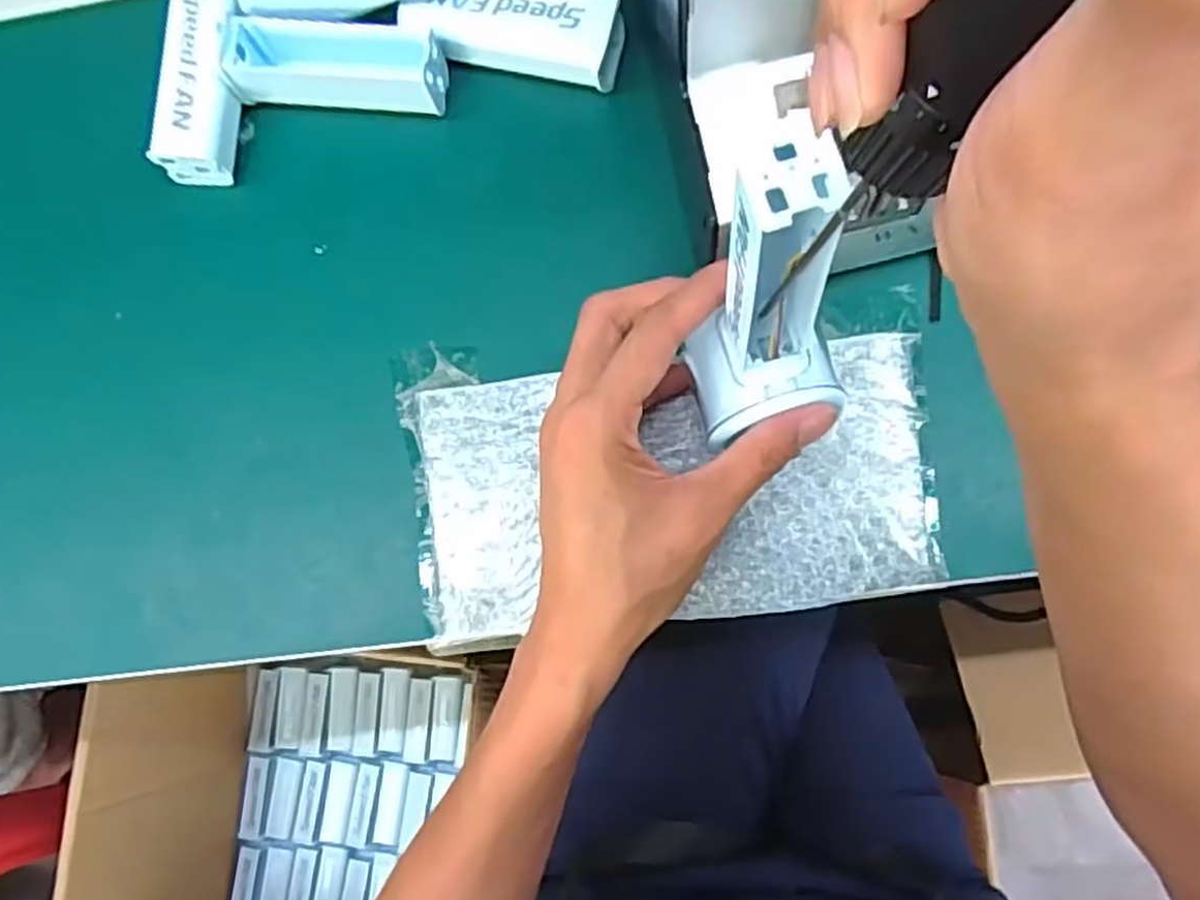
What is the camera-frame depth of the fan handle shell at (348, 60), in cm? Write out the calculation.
Opposite edges: (221, 59), (448, 73)
Actual span across the line of sight ≈ 10.8 cm
Apparent span = √((448 - 221)² + (73 - 59)²) = 227 px
Focal length ≈ 800 px
Distance = focal length · actual span / apparent span = 800 · 10.8 / 227 = 38.1 cm
